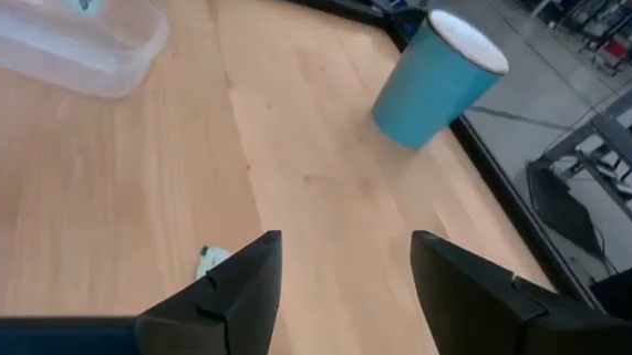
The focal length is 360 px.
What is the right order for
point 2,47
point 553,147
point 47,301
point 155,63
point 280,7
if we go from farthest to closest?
1. point 553,147
2. point 280,7
3. point 155,63
4. point 2,47
5. point 47,301

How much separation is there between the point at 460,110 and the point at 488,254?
5.92 inches

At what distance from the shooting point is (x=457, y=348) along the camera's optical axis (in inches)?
3.10

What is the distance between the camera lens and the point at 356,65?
0.48 metres

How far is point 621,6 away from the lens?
13.773 ft

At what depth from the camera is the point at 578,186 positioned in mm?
2537

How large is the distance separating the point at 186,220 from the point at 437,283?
0.19m

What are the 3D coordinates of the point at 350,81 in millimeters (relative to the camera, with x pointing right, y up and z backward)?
(42, 119, -447)

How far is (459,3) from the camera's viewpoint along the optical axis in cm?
441.4

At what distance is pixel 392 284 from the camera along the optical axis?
0.28 metres

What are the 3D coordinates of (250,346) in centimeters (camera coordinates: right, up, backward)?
(-1.3, -3.5, -7.2)

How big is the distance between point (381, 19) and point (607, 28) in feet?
17.17

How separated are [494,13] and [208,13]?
5.49 meters

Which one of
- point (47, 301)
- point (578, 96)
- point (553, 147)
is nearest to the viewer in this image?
point (47, 301)

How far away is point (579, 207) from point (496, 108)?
0.95m

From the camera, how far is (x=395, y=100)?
37.9cm

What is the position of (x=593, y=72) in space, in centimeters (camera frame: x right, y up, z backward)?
(362.7, 137.3, -471.5)

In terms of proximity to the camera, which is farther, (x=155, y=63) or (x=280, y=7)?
(x=280, y=7)

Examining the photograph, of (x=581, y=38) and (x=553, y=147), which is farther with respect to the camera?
(x=581, y=38)

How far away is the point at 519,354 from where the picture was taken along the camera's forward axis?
5.9cm

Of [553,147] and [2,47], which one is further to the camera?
[553,147]

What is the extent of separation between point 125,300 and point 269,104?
0.22 meters

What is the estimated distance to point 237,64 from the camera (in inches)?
14.38
